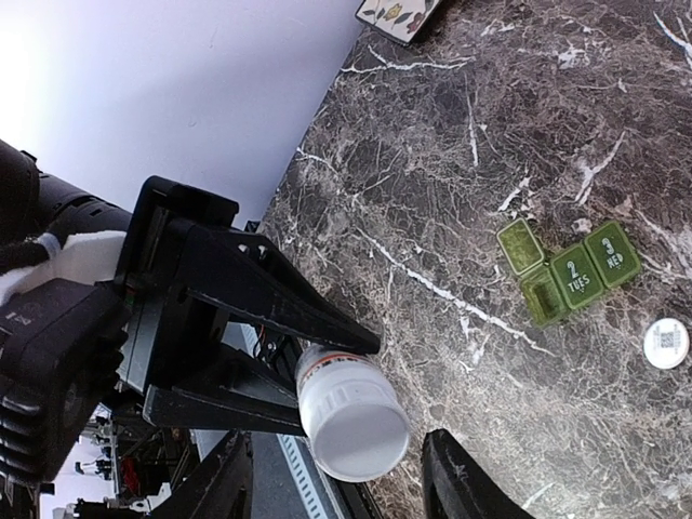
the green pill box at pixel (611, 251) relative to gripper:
right 17.7 cm / up 0.9 cm / forward 11.6 cm
